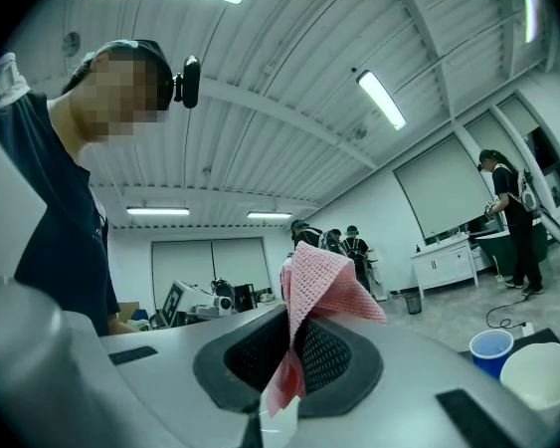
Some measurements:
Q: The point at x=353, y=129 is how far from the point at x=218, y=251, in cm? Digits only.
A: 427
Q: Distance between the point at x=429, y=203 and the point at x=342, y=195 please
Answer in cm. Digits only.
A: 211
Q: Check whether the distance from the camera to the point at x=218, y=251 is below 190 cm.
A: no
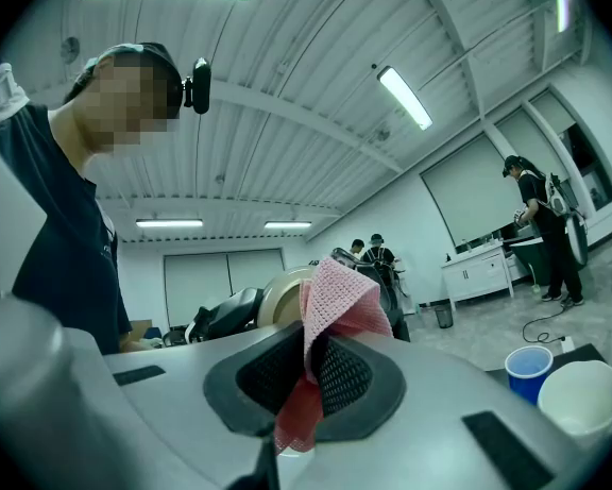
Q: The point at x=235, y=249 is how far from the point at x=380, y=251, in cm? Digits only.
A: 361
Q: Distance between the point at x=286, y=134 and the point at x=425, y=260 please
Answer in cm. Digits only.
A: 333
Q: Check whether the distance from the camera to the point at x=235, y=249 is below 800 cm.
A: yes
